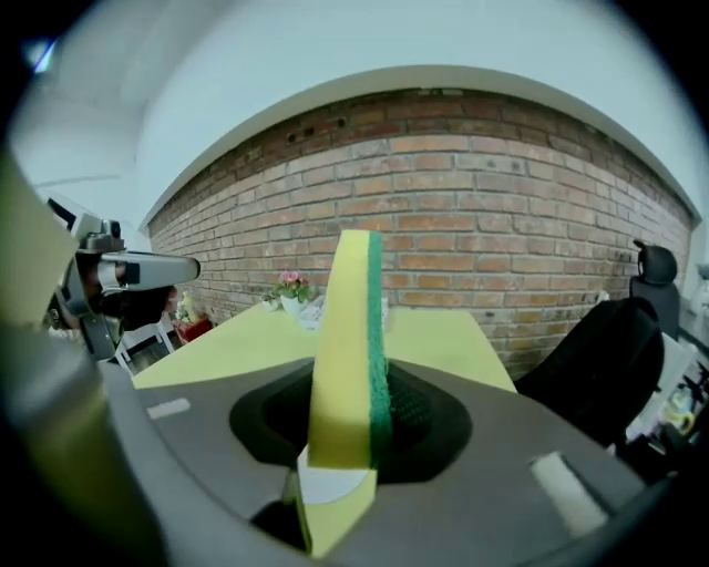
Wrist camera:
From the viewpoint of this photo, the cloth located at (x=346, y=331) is 9 centimetres away.
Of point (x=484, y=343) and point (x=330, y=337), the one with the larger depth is point (x=484, y=343).
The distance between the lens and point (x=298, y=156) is 50 centimetres.
